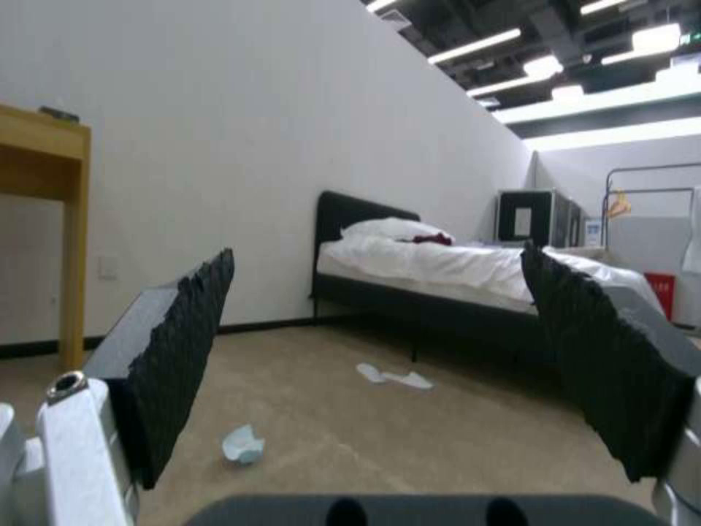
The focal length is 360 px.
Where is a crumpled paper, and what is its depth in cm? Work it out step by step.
Location: (242, 446)
Edge pixels: (229, 433), (255, 461)
Span in the image = sqrt((255 - 229)^2 + (461 - 433)^2) = 38 px
True span ≈ 10.4 cm
Distance from the camera = focal length * true span / span in the image = 360 * 10.4 / 38 = 98.5 cm
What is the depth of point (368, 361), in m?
2.077
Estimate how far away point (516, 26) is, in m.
5.937
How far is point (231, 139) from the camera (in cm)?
230.3
